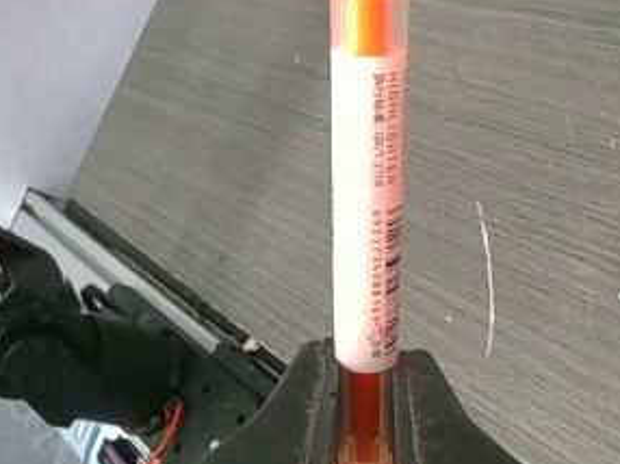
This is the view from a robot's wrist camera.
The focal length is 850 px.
Tell me which of pixel x=46, y=259 and pixel x=72, y=59 is more distant from the lens.
Options: pixel x=72, y=59 | pixel x=46, y=259
pixel x=72, y=59
Pixel x=211, y=14 or pixel x=35, y=339, which one's closer?
Options: pixel x=35, y=339 | pixel x=211, y=14
pixel x=35, y=339
Which is closest to the camera between pixel x=111, y=391 and pixel x=584, y=415?
Options: pixel x=111, y=391 | pixel x=584, y=415
pixel x=584, y=415
